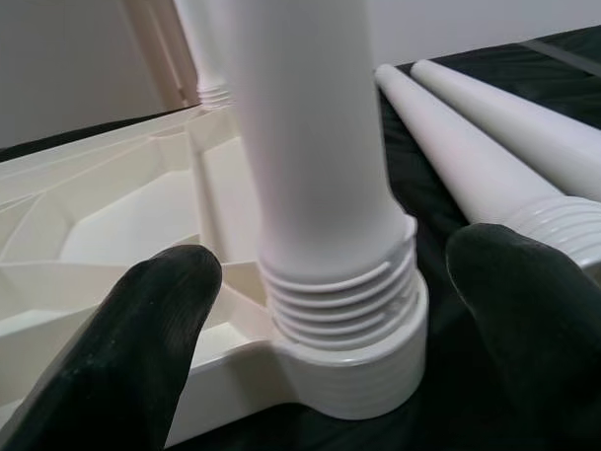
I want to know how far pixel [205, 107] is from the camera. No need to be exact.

37 centimeters

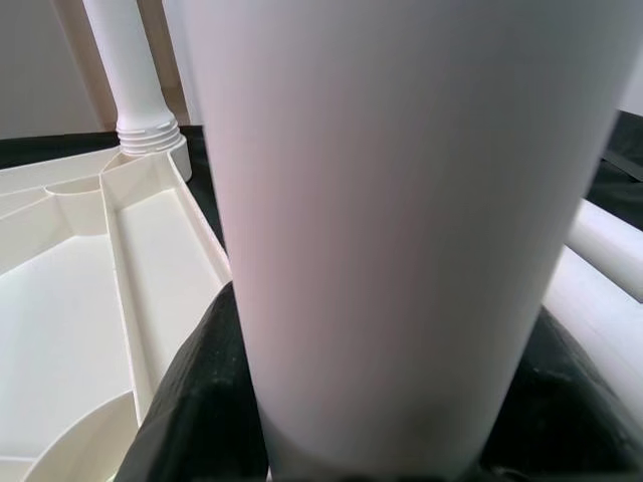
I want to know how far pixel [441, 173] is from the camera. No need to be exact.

4 centimeters

